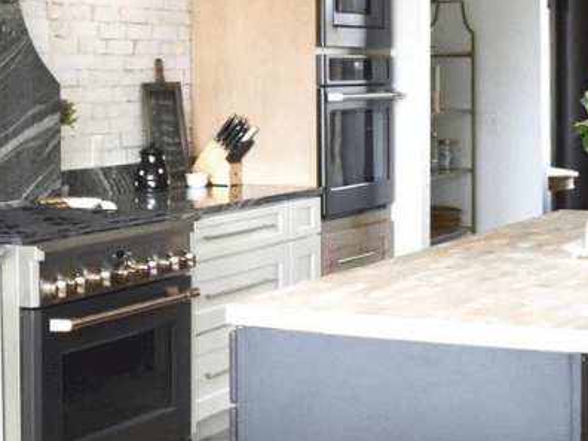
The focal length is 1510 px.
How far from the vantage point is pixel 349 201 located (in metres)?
7.04

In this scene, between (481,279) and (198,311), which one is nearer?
(481,279)

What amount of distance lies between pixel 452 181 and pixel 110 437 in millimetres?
5573

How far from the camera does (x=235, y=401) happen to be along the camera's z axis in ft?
11.0

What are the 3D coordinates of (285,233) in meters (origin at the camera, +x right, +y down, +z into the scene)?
(-0.04, 0.06, 6.46)

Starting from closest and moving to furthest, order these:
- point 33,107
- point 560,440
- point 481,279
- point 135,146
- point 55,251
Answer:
point 560,440, point 481,279, point 55,251, point 33,107, point 135,146

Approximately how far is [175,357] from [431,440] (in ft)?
7.12

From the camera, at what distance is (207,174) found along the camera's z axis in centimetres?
664

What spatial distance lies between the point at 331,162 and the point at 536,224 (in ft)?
6.04

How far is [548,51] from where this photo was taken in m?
10.7

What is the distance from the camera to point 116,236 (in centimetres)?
491

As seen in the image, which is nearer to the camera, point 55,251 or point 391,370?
point 391,370

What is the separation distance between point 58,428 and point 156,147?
211 cm

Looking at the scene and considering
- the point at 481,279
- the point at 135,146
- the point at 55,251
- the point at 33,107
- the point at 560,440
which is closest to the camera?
the point at 560,440

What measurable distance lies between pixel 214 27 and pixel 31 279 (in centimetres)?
266

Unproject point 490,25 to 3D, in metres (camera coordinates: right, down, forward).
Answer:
(1.31, -1.29, 10.07)

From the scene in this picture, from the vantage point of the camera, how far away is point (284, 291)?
3.47m

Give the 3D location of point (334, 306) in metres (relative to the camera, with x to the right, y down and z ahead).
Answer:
(0.09, 0.19, 3.26)

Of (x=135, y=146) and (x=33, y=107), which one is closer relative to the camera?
(x=33, y=107)

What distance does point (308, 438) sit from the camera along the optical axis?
3276 millimetres

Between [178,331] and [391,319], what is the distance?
223 centimetres

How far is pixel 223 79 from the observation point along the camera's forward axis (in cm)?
696

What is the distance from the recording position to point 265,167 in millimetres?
6918
